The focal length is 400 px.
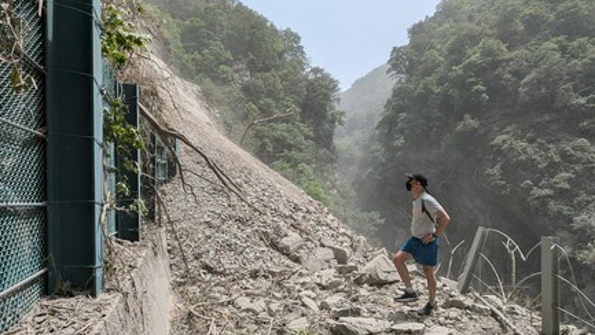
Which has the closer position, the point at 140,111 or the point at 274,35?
the point at 140,111

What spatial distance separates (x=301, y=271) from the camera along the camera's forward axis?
5266 mm

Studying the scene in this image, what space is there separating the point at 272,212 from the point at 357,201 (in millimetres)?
37765

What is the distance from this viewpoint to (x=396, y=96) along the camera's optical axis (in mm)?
41848

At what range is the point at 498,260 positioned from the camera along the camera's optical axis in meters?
29.4

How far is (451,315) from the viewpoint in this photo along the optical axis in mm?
3944

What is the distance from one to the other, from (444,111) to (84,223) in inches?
1520

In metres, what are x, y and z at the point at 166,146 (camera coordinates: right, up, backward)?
(-0.92, 0.15, -2.86)

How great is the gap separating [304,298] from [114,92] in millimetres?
2687

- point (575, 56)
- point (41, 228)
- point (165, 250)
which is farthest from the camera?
point (575, 56)

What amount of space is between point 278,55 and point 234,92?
503 inches

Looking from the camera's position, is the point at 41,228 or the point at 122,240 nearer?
the point at 41,228

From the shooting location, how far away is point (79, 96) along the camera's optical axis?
85.5 inches

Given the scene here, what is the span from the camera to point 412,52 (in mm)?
45377

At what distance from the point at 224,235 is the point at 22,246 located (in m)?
3.83

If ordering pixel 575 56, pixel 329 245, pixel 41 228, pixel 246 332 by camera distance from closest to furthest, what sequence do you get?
1. pixel 41 228
2. pixel 246 332
3. pixel 329 245
4. pixel 575 56

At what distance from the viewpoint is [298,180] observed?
24.5 metres

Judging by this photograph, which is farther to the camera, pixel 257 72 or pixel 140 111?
pixel 257 72

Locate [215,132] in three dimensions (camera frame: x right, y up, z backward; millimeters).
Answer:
(-2306, 964, -11355)

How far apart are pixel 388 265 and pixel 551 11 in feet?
136

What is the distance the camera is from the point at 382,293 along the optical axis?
4.61 metres

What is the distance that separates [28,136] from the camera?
6.37 ft

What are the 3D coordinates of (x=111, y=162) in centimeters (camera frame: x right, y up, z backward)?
(-147, 3, -322)
